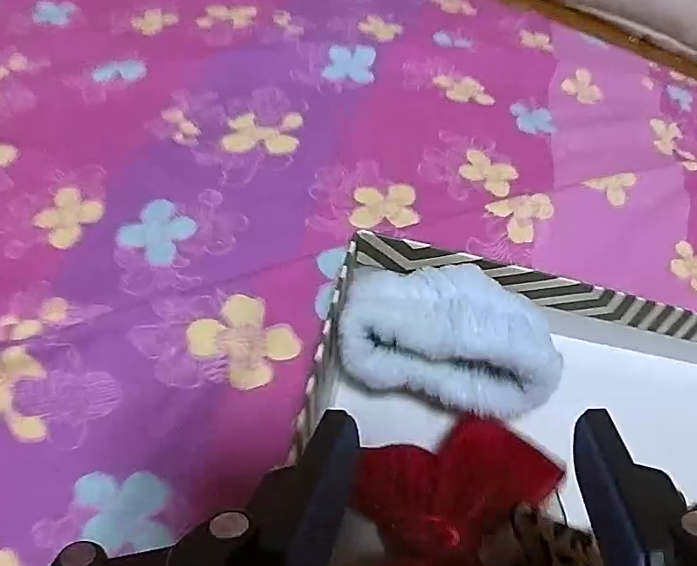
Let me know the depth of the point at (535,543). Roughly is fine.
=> 136 millimetres.
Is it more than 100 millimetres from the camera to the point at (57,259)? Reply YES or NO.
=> YES.
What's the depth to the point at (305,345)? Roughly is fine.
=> 220 millimetres.
